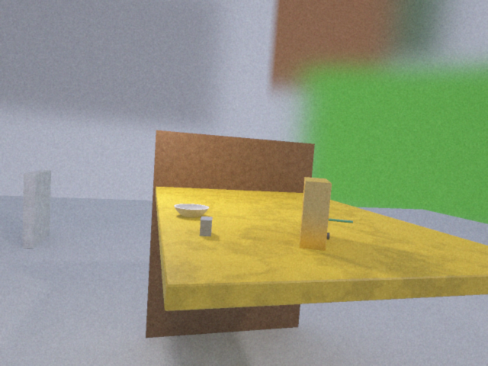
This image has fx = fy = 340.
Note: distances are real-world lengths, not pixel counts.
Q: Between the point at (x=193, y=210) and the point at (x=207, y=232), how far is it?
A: 5.8 in
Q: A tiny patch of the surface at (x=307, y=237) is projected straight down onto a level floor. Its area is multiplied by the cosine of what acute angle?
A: 90 degrees
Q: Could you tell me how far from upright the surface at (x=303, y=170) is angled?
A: 0 degrees
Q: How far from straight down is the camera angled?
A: 85 degrees
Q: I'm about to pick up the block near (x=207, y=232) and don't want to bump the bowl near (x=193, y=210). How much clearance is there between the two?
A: 4.4 in
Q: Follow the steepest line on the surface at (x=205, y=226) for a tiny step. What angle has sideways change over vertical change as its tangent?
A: 0 degrees
